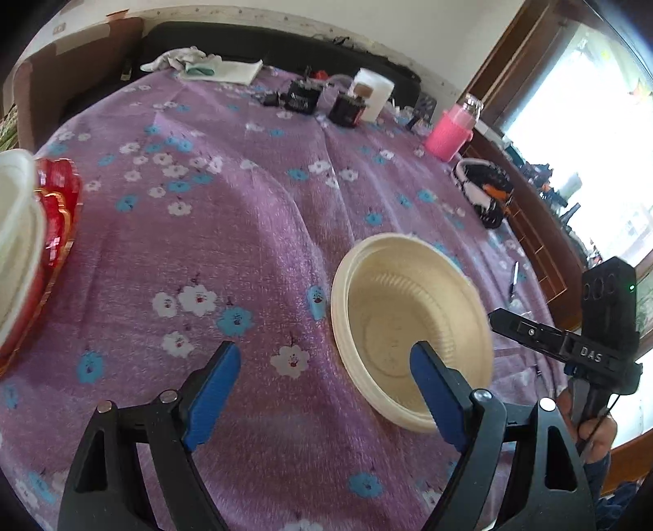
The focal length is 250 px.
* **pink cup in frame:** yes
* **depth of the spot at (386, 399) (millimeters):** 117
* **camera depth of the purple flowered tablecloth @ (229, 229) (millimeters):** 192
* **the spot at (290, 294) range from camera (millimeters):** 181
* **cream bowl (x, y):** (392, 311)
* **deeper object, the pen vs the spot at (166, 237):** pen
